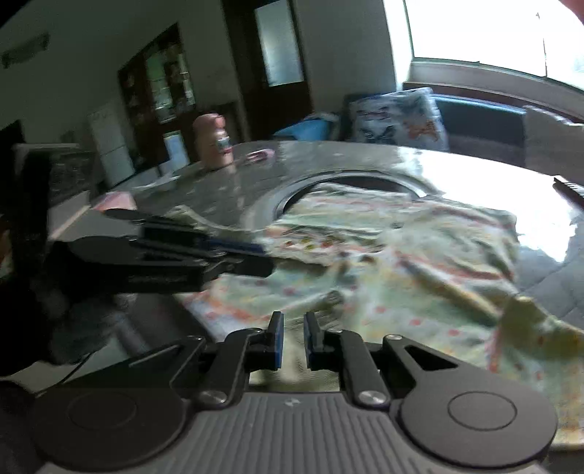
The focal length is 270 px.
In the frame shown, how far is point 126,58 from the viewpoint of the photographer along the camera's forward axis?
3100 mm

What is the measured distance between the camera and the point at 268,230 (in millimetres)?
349

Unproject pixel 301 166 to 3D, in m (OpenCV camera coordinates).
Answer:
(0.019, -0.192, 0.586)

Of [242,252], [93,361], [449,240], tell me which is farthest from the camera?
[449,240]

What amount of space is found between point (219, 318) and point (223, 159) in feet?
1.819

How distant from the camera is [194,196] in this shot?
555mm

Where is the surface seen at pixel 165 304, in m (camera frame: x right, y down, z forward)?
(-0.147, 0.060, 0.285)

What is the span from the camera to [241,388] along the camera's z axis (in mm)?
61

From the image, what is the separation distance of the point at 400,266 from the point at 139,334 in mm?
289

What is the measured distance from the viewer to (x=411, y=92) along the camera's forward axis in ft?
4.819

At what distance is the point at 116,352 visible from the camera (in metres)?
0.231

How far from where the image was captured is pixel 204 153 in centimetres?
67.5

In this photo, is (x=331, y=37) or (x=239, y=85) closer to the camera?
(x=331, y=37)

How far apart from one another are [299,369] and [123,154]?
4.920 m

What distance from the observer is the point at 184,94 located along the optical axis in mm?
3065

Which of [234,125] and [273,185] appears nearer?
[273,185]

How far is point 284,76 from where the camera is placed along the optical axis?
98.02 inches

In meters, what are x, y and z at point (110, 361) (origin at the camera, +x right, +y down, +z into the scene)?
(-0.193, 0.116, 0.221)

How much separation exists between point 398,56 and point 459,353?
7.502ft

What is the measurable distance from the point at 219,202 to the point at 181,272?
1.215 feet

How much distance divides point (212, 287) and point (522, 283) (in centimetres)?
33.8

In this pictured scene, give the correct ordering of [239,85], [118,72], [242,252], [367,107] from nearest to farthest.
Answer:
[242,252] < [367,107] < [239,85] < [118,72]

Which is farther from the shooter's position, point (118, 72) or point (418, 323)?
point (118, 72)
